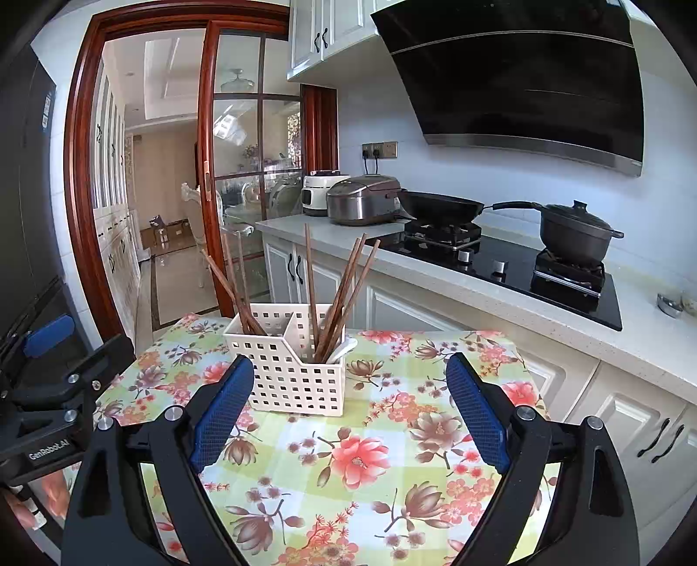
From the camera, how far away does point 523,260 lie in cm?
70.1

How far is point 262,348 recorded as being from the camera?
31.2 centimetres

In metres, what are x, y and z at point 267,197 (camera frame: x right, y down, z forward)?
(-0.518, -0.564, 1.551)

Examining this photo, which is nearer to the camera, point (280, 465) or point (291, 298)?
point (280, 465)

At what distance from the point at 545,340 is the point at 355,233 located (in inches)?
30.07

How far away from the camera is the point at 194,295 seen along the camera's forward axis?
95.70 inches

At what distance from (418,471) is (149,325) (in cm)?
246.3

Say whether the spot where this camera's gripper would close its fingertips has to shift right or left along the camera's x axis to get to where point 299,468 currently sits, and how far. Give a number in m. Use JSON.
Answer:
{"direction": "left", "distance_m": 0.066}

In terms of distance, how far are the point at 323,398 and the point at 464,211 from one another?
0.677 m

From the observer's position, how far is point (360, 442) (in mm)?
322

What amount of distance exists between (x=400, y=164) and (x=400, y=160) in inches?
0.93

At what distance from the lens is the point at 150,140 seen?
12.091ft

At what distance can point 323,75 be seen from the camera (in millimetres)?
1142

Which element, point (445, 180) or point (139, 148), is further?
point (139, 148)

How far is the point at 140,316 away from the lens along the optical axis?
201.4 cm

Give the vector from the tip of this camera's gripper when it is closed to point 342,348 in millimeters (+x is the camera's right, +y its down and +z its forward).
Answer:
(-11, 39, 201)

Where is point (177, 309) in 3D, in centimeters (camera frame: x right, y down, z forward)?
(-165.0, 21.0, 217.2)

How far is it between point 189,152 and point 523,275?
244.42 inches

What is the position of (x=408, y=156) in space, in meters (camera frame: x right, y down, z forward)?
(0.292, -0.658, 1.216)

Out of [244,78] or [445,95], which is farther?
[244,78]

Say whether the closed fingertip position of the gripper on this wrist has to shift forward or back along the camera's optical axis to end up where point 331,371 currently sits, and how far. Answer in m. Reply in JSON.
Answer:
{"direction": "forward", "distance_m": 0.193}

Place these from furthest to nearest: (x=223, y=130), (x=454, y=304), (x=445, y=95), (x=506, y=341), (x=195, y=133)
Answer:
(x=195, y=133) → (x=223, y=130) → (x=445, y=95) → (x=454, y=304) → (x=506, y=341)

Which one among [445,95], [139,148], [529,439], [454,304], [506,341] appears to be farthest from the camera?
[139,148]

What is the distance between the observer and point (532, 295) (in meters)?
0.495

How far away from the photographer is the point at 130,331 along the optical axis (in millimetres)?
1562

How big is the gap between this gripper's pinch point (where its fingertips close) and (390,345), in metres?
0.413

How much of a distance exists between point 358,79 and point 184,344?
1574 mm
